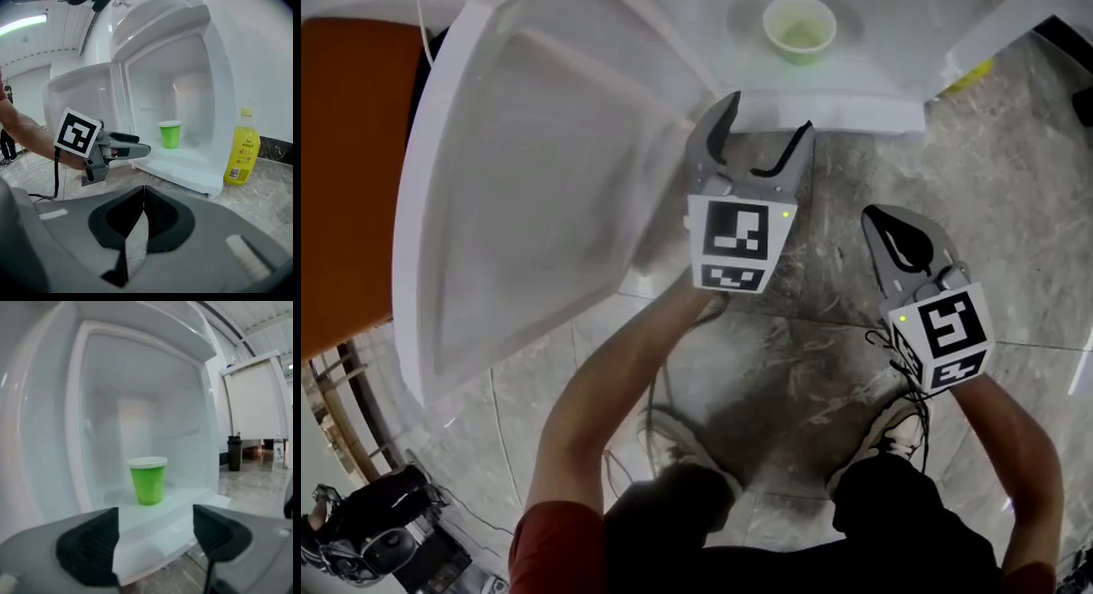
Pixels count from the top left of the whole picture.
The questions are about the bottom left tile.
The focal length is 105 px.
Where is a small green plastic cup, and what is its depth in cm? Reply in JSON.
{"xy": [148, 481], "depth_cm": 16.0}
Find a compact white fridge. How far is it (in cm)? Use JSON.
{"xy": [134, 370], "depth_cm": 19.0}
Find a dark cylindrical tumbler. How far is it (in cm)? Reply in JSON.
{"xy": [236, 452], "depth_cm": 49.4}
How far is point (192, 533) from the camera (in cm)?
12.9
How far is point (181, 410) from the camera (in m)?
0.241
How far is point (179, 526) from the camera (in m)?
0.146
